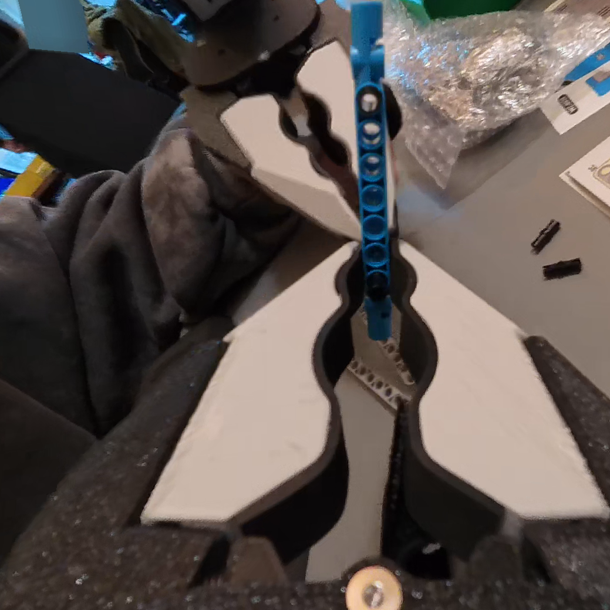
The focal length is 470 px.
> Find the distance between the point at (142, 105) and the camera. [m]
1.39m.
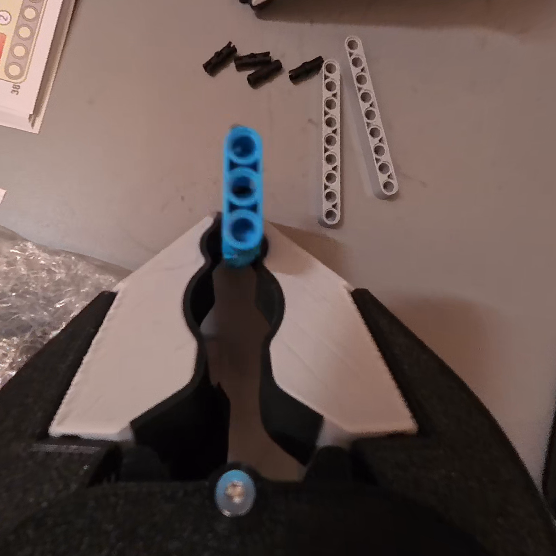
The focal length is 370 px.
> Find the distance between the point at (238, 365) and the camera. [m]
0.15m.
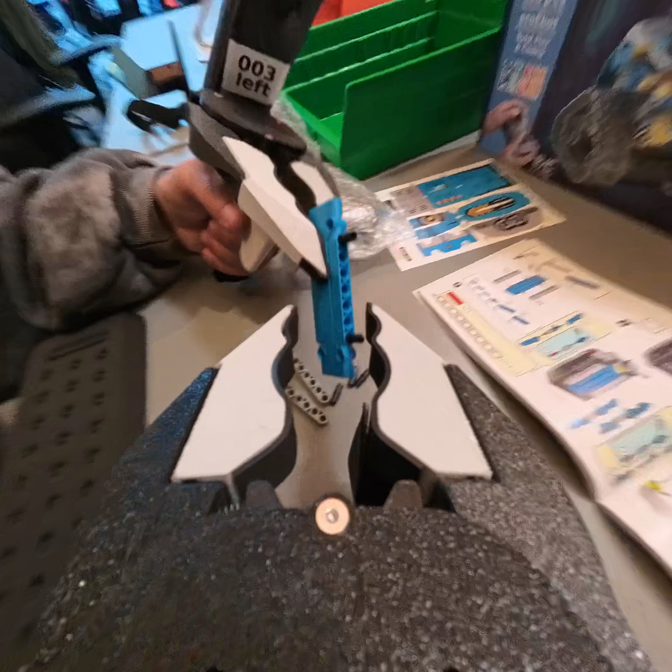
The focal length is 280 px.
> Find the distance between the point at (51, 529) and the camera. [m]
0.17m.
